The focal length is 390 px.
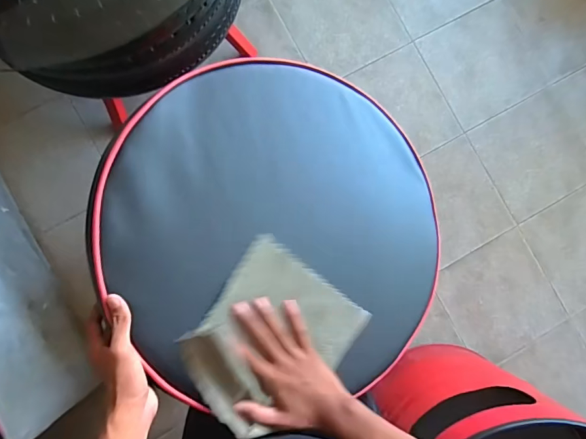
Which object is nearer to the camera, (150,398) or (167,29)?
(150,398)

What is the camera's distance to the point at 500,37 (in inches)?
50.79

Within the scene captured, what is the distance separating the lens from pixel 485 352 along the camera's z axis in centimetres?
132.0

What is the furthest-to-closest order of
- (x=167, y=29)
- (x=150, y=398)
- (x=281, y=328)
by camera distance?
1. (x=167, y=29)
2. (x=281, y=328)
3. (x=150, y=398)

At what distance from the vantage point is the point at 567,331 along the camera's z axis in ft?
4.270

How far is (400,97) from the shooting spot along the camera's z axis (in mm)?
1342

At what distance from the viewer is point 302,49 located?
1353 mm

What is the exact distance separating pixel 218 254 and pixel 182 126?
7.09 inches

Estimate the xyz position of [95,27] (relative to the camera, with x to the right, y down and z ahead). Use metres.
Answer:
(-0.385, -0.377, 0.797)

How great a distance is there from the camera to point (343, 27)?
134.7cm

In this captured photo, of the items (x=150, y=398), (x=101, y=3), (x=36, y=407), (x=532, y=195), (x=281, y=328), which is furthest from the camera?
(x=532, y=195)

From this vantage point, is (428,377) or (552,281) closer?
(428,377)

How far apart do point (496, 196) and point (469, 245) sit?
202mm

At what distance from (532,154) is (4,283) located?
66.46 inches

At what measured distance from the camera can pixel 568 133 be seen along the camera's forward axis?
4.273 feet

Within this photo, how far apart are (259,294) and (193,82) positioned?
1.018 ft

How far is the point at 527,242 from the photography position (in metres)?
1.300

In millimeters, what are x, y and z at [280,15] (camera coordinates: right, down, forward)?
(-40, -716, 1360)

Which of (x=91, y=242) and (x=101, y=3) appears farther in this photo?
(x=101, y=3)

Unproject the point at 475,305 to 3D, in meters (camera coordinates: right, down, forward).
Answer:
(0.653, 0.308, 1.325)

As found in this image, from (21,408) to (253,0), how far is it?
4.510 ft

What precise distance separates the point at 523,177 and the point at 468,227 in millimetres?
258

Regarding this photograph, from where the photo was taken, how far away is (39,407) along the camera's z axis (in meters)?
1.038
